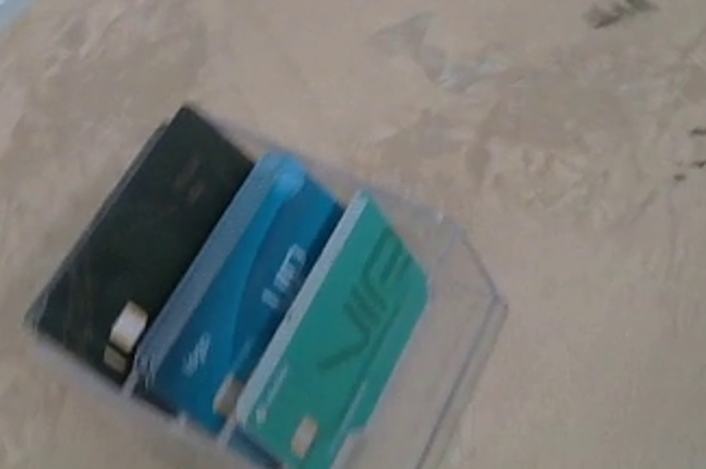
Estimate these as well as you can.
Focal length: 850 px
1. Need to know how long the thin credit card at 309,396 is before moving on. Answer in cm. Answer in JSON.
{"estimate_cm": 8.4}
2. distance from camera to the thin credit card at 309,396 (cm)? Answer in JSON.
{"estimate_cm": 26.2}
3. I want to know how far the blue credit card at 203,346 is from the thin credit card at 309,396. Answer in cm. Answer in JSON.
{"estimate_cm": 3.6}
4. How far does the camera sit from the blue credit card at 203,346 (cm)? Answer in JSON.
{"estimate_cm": 26.1}
